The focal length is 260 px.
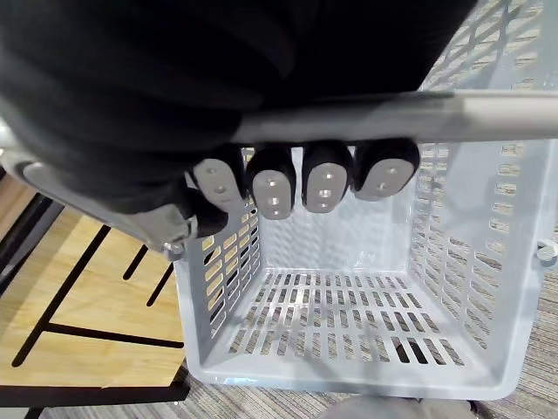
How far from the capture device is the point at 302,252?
0.39m

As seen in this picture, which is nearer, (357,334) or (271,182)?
(271,182)

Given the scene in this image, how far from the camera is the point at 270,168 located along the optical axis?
0.08m

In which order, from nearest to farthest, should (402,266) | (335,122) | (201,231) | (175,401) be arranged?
1. (335,122)
2. (201,231)
3. (402,266)
4. (175,401)

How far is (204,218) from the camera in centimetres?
10.2

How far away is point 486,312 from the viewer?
8.22 inches

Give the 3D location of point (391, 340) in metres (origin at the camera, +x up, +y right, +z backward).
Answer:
(-0.114, 0.113, -0.251)

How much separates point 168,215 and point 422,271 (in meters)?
0.32

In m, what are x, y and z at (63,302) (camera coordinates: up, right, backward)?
(-0.171, -0.435, -0.548)

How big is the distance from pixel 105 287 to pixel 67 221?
0.18 m

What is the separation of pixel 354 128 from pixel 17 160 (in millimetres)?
88

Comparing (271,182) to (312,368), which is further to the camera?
(312,368)

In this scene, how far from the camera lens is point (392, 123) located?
0.237 feet

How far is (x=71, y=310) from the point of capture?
56.7 cm

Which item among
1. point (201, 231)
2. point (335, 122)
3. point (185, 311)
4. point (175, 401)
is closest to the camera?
point (335, 122)

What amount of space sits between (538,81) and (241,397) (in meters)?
0.95

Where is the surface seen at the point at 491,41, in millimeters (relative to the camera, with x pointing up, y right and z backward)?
(125, 153, -181)

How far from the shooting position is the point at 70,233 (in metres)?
0.53

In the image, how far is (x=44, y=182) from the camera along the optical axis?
2.74 inches

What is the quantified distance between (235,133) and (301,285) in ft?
0.99

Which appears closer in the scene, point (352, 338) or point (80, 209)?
point (80, 209)

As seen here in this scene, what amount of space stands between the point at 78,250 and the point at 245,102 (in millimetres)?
638

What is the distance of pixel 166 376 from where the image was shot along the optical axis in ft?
2.76
